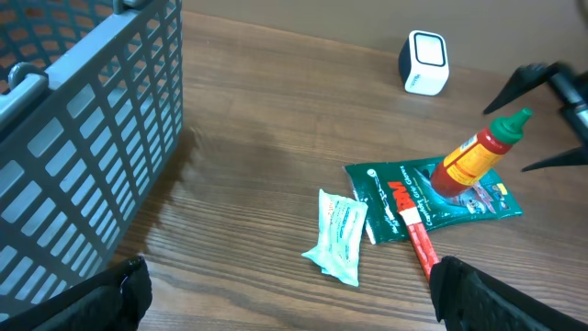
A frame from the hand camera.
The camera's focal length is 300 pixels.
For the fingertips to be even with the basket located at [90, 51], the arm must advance 13cm.
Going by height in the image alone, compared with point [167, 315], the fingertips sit higher.
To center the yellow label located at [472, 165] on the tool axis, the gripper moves 26cm right and 12cm down.
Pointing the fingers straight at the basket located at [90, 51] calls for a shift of 13cm left and 5cm up.
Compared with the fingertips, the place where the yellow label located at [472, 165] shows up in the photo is higher.
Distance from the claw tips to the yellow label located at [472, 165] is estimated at 42cm.
